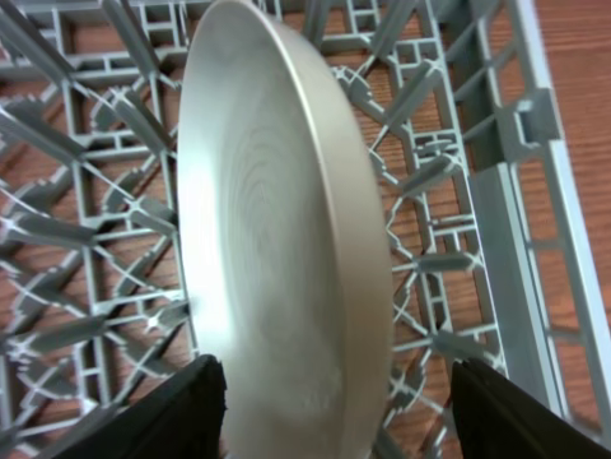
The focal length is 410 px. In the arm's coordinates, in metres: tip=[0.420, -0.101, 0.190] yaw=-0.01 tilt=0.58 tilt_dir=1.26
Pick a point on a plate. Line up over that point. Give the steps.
Plate: at (288, 278)
Where the gripper would land: (336, 379)
Gap right in the image ~ -0.006 m
Gap up in the image ~ 0.024 m
Image right, in the arm's axes = (cos(yaw), sin(yaw)) = (cos(-0.01), sin(-0.01)) = (1.000, -0.010)
Image up, in the arm's axes = (-sin(yaw), cos(yaw)) = (0.010, 1.000)
Move = gap right * image right + gap up * image up = -0.006 * (1.000, -0.010) + 0.024 * (0.010, 1.000) = (-0.006, 0.024) m
Target = tip + move = (0.420, -0.101) + (-0.006, 0.024) = (0.414, -0.077) m
Length of the move = sqrt((-0.006)**2 + 0.024**2) = 0.025 m
Lined up before moving (within 0.02 m)? 0.025 >= 0.02, so no
